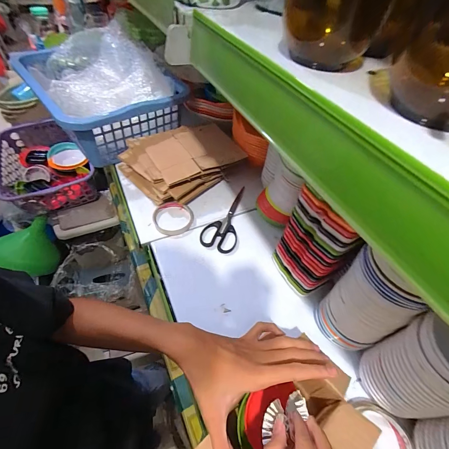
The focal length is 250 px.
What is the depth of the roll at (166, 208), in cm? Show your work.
Edge pixels: (152, 219), (194, 219)
True size across the view ≈ 8.9 cm
Size in pixels = 194 - 152 = 42 px
Depth = focal length · true size / size in pixels = 250 · 8.9 / 42 = 53.0 cm
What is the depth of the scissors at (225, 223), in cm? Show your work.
Edge pixels: (241, 188), (232, 251)
True size across the view ≈ 14.2 cm
Size in pixels = √((241 - 232)² + (251 - 188)²) = 64 px
Depth = focal length · true size / size in pixels = 250 · 14.2 / 64 = 55.5 cm
